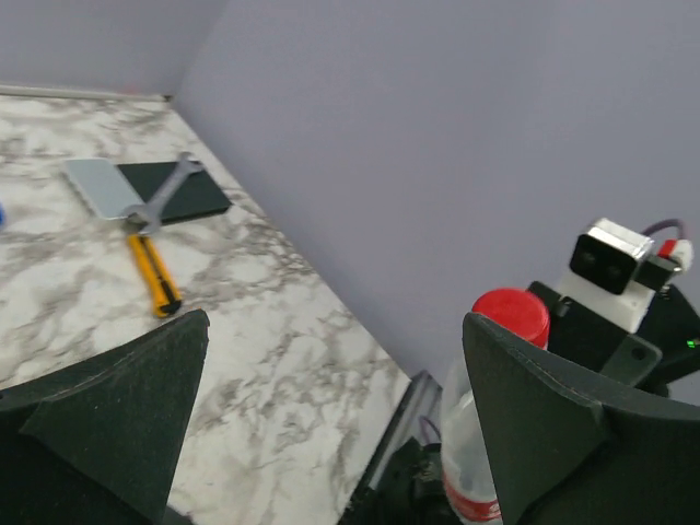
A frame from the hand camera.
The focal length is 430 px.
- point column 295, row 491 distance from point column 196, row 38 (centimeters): 76.8
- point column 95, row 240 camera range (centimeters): 52.7
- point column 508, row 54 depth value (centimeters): 61.3
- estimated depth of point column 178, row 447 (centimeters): 12.5
